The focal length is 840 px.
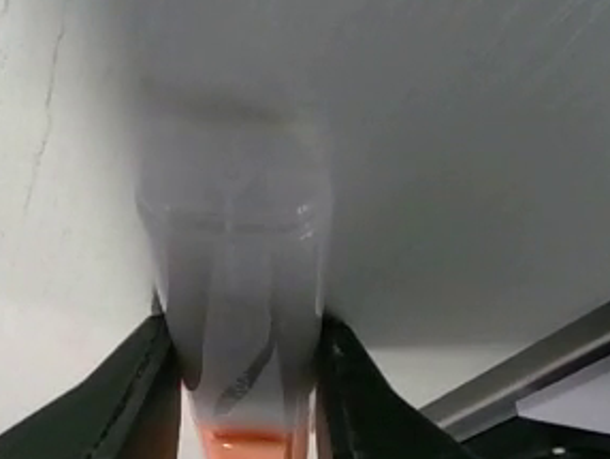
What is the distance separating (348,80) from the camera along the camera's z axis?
0.295 feet

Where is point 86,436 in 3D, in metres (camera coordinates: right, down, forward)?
(-0.024, 0.023, 0.090)

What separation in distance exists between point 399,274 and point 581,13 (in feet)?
0.18

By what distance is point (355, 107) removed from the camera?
94mm

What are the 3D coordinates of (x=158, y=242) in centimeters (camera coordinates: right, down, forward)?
(-2.0, 0.2, 11.4)

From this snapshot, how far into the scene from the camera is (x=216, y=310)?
12.2 cm

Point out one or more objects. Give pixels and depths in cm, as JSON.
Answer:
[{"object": "orange-capped highlighter", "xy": [237, 366], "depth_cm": 13.2}]

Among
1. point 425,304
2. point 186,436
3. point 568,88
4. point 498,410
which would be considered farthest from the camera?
point 186,436

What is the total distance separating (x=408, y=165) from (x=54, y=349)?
0.296 ft

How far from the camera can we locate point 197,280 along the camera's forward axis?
0.387 ft

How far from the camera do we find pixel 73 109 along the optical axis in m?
0.10

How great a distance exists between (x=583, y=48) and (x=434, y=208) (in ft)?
0.11

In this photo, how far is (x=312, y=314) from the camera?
0.13 metres

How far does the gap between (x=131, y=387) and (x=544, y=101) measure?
0.200ft

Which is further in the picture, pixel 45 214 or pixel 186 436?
pixel 186 436

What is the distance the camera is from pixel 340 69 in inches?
3.49

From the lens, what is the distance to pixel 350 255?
4.80 inches

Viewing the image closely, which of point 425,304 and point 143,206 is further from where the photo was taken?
point 425,304
